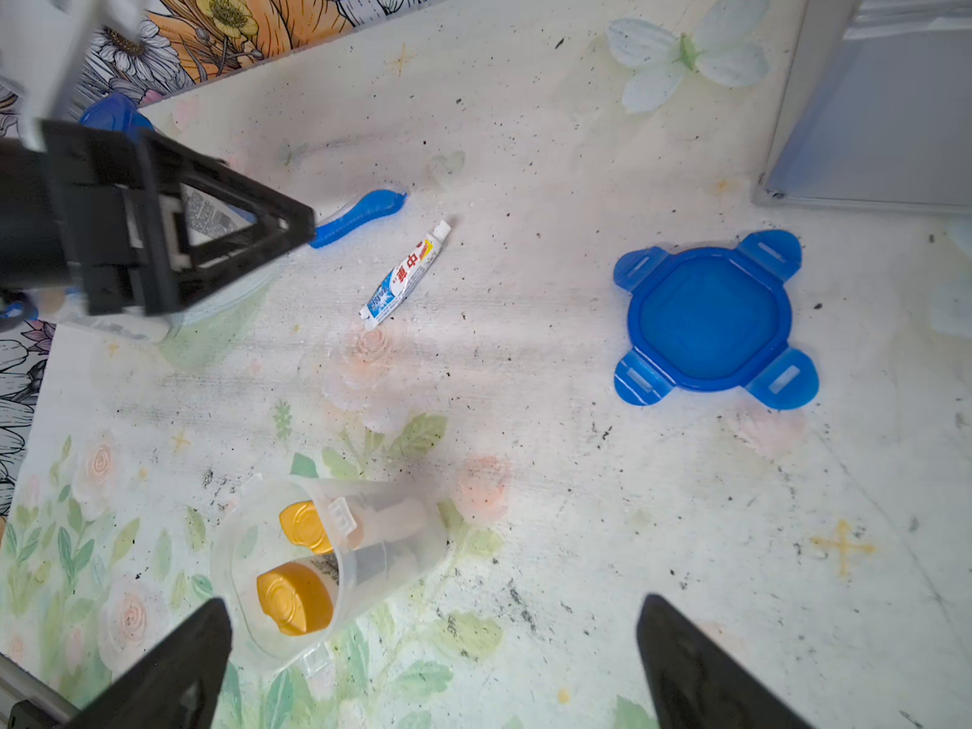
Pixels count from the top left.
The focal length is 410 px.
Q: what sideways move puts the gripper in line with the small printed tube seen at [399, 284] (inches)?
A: Laterally, the small printed tube seen at [399, 284] lies away from the gripper tips by 1.2 in left.
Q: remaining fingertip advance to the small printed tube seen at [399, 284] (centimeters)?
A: For the fingertips to be even with the small printed tube seen at [399, 284], the arm must advance 28.3 cm.
